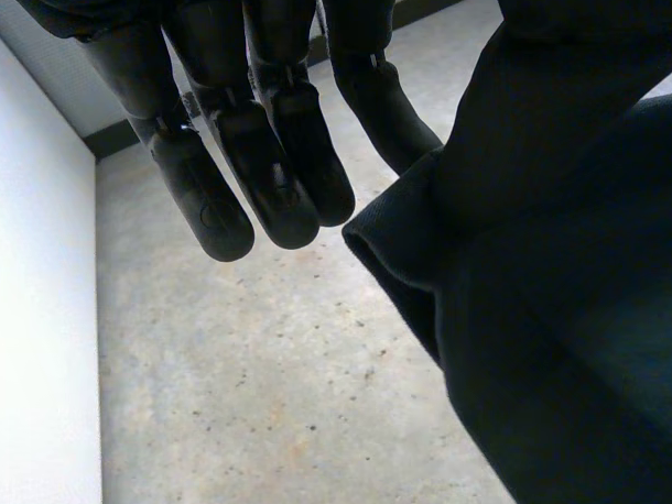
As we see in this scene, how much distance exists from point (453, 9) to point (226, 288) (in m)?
1.186

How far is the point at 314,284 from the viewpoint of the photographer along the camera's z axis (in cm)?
75.2

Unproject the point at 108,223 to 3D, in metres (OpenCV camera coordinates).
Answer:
(-0.546, -0.068, 1.040)

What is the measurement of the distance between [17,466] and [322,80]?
116.0 centimetres

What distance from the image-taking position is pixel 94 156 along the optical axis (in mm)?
1305

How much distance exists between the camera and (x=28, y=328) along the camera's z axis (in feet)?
2.023

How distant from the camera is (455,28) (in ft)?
4.231

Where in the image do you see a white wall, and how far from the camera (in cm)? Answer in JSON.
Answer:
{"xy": [39, 317], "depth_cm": 65.6}

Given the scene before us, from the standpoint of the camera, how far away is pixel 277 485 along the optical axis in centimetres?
54.6

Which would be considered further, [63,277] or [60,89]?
[60,89]

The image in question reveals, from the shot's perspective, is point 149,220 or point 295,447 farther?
point 149,220

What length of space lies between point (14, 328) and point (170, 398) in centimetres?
23.4

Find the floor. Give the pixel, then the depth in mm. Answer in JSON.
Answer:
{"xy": [262, 392], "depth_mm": 638}

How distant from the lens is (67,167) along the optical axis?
1.066 meters

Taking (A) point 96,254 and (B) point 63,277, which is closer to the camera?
(B) point 63,277

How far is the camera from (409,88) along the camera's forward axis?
1123 mm

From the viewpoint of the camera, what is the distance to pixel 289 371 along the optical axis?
0.651 metres

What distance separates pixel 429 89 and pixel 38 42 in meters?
1.000

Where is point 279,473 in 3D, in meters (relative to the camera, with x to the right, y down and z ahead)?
(-0.073, 0.287, 0.555)
